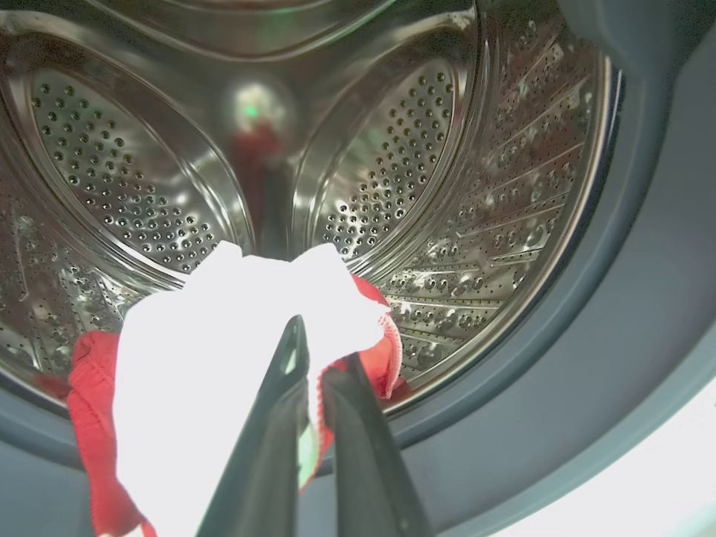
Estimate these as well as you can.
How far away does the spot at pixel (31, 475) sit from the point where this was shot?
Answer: 0.145 metres
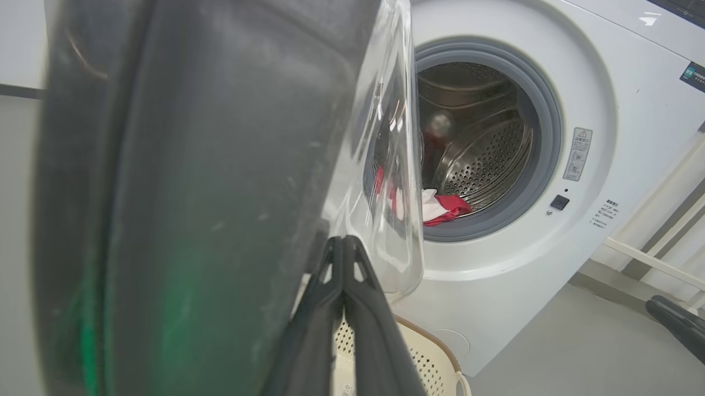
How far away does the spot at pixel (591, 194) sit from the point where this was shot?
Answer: 0.450 metres
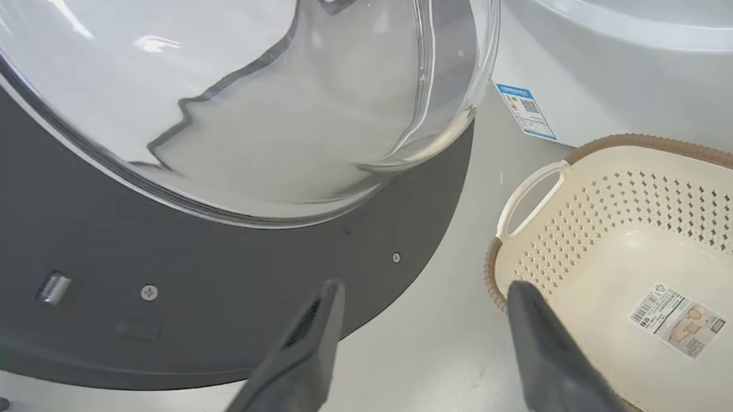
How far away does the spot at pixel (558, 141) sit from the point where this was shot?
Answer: 0.624 metres
